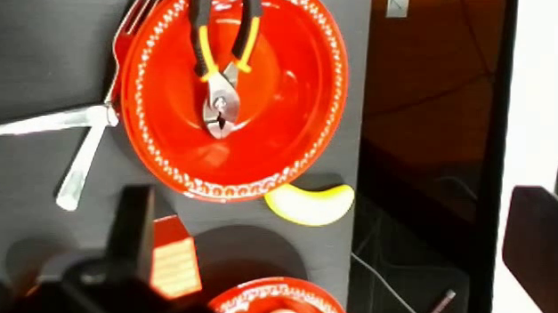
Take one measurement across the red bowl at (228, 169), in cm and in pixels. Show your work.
True size ≈ 18.0 cm
Opposite edges: (121, 106), (347, 70)
Size in the image = √((347 − 121)² + (106 − 70)²) = 229 px
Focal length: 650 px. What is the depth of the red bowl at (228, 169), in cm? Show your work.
Distance = focal length × true size / size in the image = 650 × 18.0 / 229 = 51.1 cm
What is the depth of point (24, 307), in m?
0.11
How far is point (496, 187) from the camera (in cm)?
79.8
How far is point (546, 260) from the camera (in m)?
0.14
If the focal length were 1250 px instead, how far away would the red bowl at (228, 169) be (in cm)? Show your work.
Distance = focal length × true size / size in the image = 1250 × 18.0 / 229 = 98.3 cm
